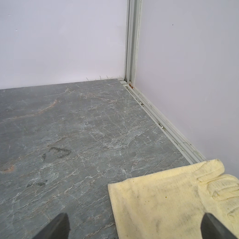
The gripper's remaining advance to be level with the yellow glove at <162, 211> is 9.5 centimeters.
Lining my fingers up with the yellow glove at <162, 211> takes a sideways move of 4.3 centimeters right.
